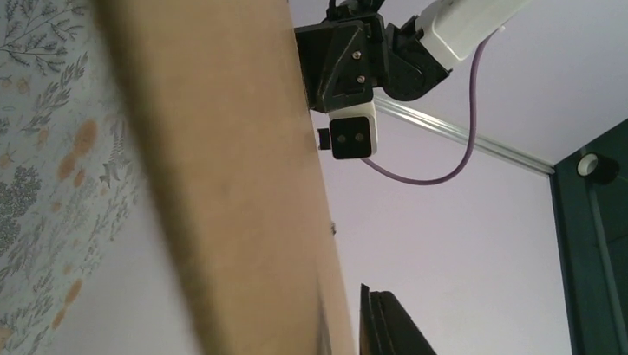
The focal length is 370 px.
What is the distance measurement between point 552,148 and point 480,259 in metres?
0.41

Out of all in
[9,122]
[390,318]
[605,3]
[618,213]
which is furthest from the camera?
[618,213]

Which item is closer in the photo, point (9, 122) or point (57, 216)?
point (9, 122)

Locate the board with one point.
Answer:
(226,177)

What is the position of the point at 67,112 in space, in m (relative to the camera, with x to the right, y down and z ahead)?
(-0.259, -0.069, 0.399)

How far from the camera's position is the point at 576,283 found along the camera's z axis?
2.25 metres

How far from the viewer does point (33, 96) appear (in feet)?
1.13

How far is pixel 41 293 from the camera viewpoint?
47.5cm

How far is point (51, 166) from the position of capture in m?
0.41

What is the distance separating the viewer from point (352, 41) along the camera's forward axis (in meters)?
0.30

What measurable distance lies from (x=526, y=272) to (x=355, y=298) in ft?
1.43

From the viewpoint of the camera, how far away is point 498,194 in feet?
3.10

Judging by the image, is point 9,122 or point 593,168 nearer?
point 9,122

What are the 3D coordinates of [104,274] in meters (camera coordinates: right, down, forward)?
(-0.348, 0.161, 0.623)

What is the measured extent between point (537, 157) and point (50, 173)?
109.8cm

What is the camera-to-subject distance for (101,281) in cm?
61.6

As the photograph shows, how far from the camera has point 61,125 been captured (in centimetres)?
39.9

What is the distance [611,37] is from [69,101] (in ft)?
3.00
